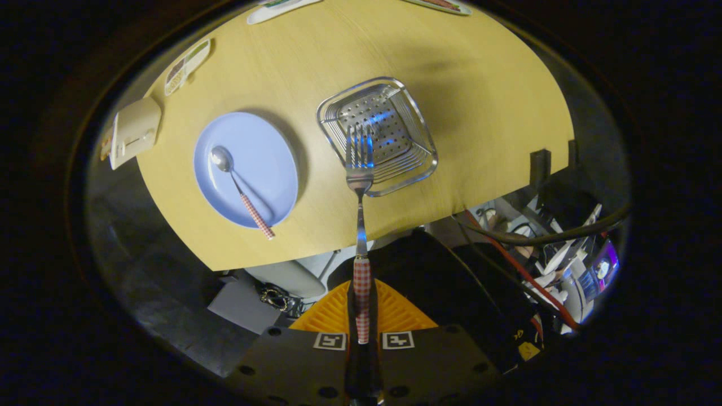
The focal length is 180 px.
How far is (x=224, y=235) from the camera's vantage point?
32.6 cm

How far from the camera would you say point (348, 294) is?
112 mm

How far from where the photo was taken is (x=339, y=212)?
11.20 inches

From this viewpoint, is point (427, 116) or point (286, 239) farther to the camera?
point (286, 239)

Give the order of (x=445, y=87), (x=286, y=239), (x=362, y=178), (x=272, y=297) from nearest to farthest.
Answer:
(x=362, y=178) → (x=445, y=87) → (x=286, y=239) → (x=272, y=297)

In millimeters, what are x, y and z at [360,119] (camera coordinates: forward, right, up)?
(201, -7, 128)

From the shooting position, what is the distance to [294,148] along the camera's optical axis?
227 mm

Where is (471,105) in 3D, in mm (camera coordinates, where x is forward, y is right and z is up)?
(184, 146, 166)

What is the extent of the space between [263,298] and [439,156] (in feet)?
4.695

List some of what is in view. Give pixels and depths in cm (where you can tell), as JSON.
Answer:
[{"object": "yellow round table", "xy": [484, 90]}, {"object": "spoon", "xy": [240, 189], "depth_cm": 24.9}, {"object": "white box", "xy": [134, 131]}, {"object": "blue plate", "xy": [265, 152], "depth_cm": 22.3}, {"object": "wire cutlery holder", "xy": [420, 138]}, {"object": "fork", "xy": [359, 170]}]

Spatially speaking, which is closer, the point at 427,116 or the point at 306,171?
the point at 427,116

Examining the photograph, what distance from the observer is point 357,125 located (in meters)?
0.206

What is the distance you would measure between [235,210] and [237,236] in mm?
95

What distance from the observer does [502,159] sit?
22.6cm

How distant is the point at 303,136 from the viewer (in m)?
0.217

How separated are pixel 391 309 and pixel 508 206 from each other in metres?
1.378

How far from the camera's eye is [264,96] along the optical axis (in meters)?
0.179

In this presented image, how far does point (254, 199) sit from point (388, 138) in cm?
23.5
